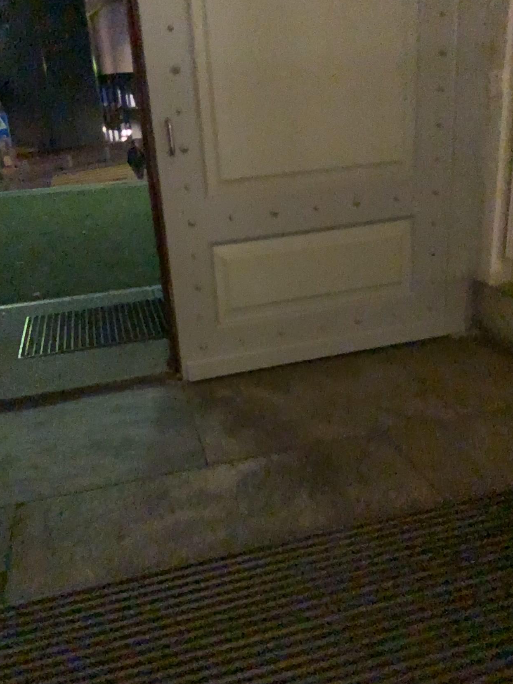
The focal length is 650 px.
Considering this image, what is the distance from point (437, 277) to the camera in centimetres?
324

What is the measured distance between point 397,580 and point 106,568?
2.78 ft

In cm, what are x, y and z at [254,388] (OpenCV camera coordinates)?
(-1, 21, 298)

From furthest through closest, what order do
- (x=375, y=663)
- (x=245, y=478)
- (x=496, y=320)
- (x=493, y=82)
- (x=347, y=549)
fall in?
(x=496, y=320) > (x=493, y=82) > (x=245, y=478) > (x=347, y=549) > (x=375, y=663)

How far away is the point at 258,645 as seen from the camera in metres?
1.68

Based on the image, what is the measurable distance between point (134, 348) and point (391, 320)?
1348 mm

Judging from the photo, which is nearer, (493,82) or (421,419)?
(421,419)

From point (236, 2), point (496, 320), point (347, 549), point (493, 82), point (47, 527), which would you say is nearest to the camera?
point (347, 549)

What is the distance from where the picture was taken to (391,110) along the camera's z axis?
2885 mm

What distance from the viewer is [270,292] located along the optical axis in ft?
10.1

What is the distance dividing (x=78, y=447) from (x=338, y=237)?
1.49m

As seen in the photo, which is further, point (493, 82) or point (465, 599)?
point (493, 82)

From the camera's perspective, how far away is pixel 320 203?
2.96 meters

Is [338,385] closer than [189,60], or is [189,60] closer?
[189,60]

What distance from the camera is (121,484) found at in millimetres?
2346

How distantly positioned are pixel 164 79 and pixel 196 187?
1.47ft

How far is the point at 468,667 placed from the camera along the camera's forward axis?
158 centimetres

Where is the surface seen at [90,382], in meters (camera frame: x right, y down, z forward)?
(-0.79, 0.19, 3.13)

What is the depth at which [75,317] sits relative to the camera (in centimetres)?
396

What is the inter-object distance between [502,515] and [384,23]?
2.04 metres

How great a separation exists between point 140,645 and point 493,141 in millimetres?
2569

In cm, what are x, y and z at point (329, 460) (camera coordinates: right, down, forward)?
(27, 44, 242)

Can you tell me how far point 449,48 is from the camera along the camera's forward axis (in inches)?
112
